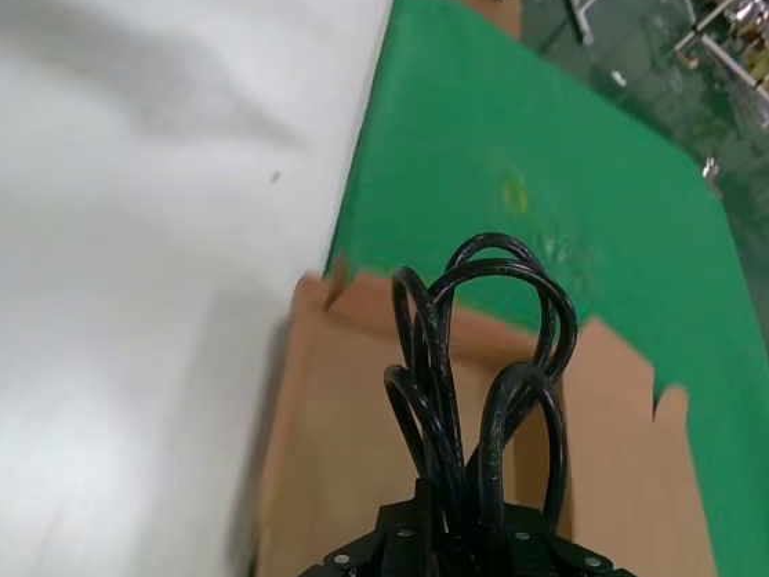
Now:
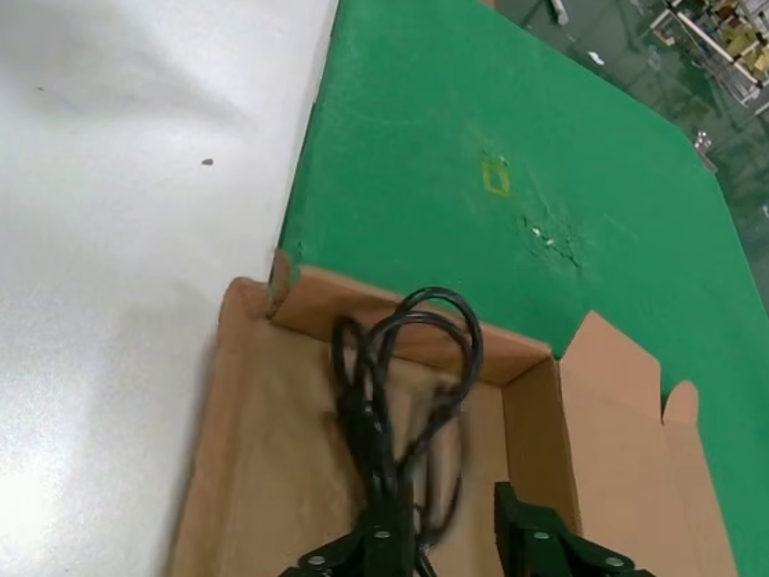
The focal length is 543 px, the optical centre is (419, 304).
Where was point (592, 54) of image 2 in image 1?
[615, 74]
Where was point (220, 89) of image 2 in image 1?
[285, 115]
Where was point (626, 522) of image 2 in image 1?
[613, 496]
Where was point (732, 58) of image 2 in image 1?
[755, 82]
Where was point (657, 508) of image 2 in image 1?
[643, 490]
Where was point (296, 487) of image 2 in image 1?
[342, 445]
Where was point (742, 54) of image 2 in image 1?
[765, 79]
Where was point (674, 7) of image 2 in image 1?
[699, 30]
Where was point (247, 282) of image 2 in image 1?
[312, 277]
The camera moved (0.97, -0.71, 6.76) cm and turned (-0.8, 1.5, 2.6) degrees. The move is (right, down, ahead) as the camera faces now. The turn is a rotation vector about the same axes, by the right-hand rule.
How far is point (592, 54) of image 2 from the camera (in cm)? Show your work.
In image 1: (615, 74)
Lens distortion: small
Without the rotation = (615, 74) rotated by (0.8, -1.5, -2.6) degrees = (589, 59)
Shift in y = 59 - 54 = 5 px, too small to triangulate
Depth ≈ 299.6 cm
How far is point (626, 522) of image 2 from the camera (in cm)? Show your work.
In image 1: (613, 496)
Lens distortion: small
Without the rotation = (613, 496) rotated by (0.8, -1.5, -2.6) degrees = (604, 477)
Shift in y = 477 - 522 = -45 px
Pixels from centre = 477 - 304 = 173 px
Depth = (focal length · move down - pixels from centre · move ahead) / shift = (543 · (-0.71) - 173 · 6.76) / (-45) = (-385.53 - 1169.48) / (-45) = -1555.01 / (-45) = 34.6 cm
